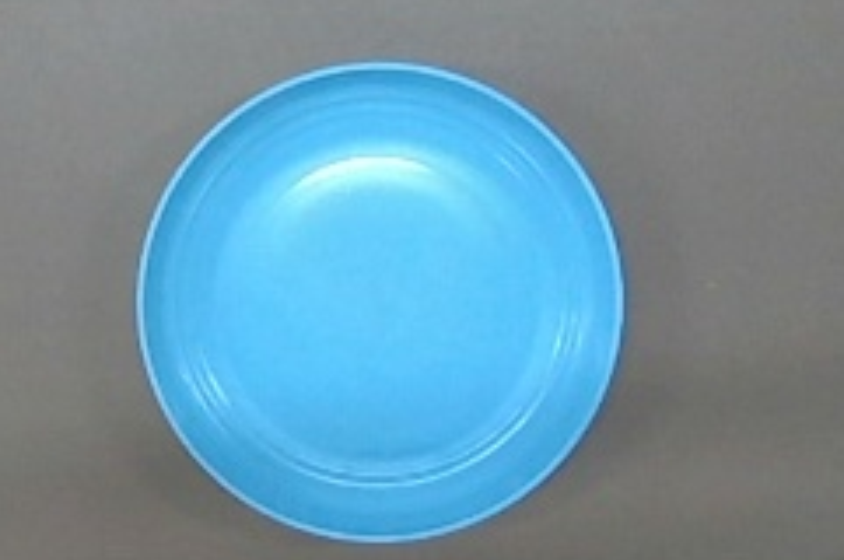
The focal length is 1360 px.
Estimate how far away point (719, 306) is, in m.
0.573
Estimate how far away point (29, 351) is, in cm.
58.9
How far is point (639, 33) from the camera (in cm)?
56.4
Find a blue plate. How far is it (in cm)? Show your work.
Pixel: (379, 260)
Opposite edges: (138, 302), (621, 302)
Span in pixels = 621 − 138 = 483 px
Physical span ≈ 19.7 cm
Distance from the camera = focal length × physical span / span in pixels = 1360 × 19.7 / 483 = 55.5 cm
